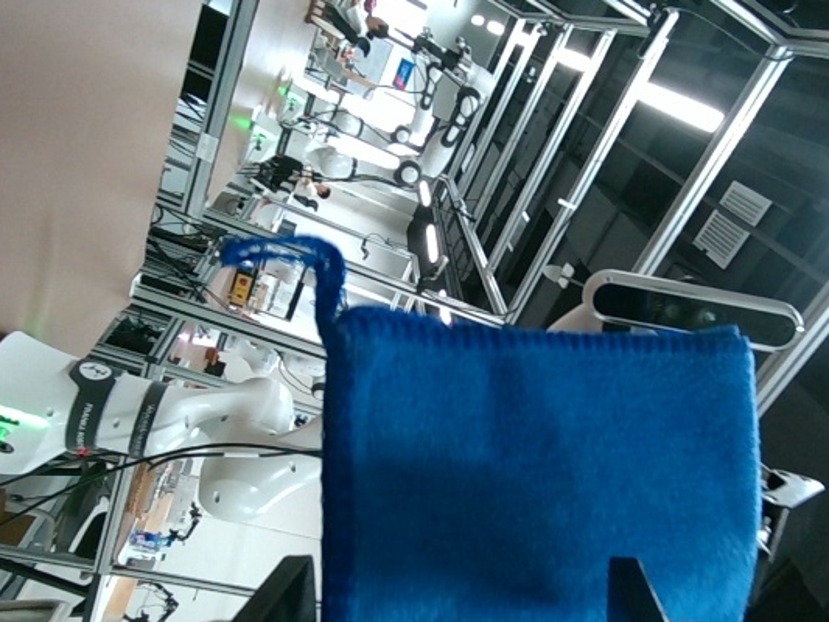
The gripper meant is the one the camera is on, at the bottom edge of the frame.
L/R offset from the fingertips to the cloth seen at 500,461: right by 1.0 centimeters
